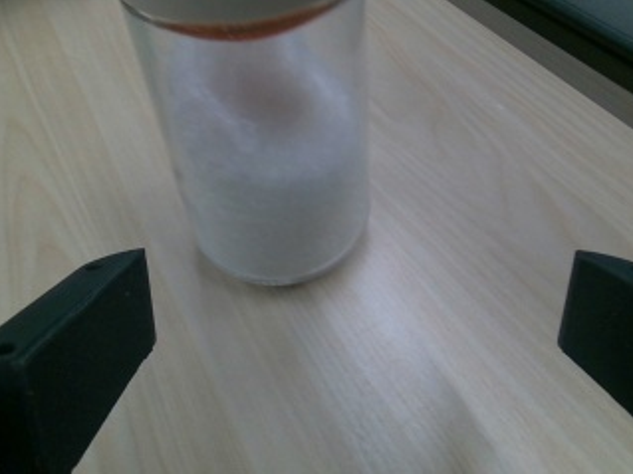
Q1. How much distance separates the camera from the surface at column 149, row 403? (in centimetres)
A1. about 15.7 centimetres

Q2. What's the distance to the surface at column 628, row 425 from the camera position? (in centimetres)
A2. about 15.3 centimetres

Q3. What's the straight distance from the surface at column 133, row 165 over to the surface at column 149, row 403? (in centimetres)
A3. about 12.1 centimetres

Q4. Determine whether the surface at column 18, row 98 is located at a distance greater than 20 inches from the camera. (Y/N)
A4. N

